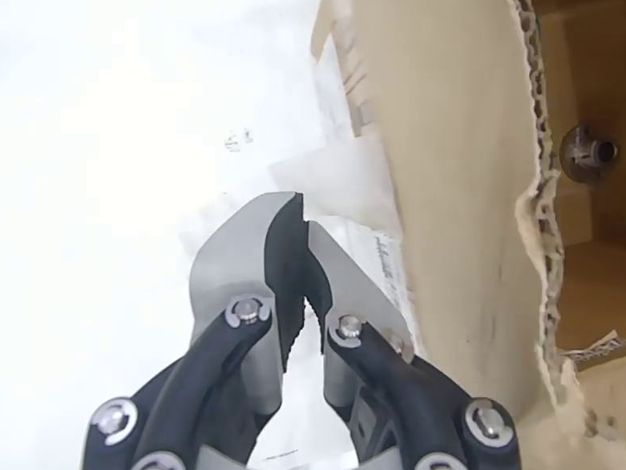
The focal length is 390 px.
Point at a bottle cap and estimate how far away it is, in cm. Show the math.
Pixel: (586, 153)
Endpoints: (560, 143), (609, 170)
Apparent span = √((609 − 560)² + (170 − 143)²) = 56 px
Real span ≈ 4.8 cm
Depth = focal length × real span / apparent span = 390 × 4.8 / 56 = 33.4 cm
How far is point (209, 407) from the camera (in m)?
0.08
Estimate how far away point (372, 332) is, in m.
0.09
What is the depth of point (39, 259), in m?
0.32
